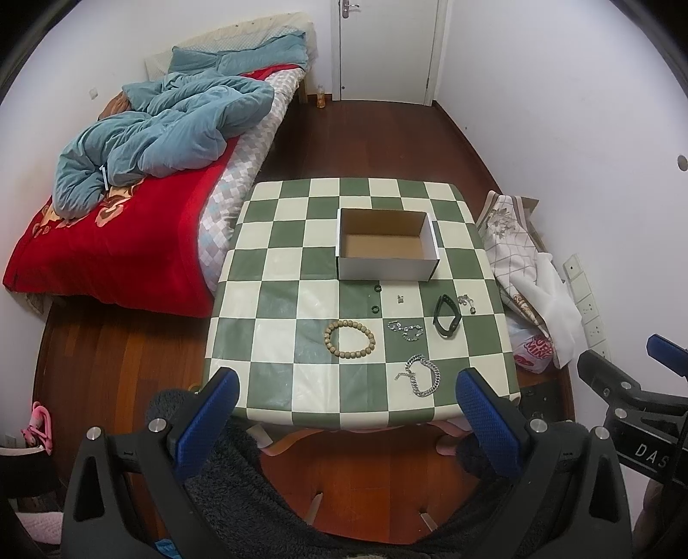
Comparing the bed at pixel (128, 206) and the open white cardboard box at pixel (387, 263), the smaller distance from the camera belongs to the open white cardboard box.
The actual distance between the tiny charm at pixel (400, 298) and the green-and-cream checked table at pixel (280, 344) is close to 230mm.
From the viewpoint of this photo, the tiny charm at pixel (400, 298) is 475mm away.
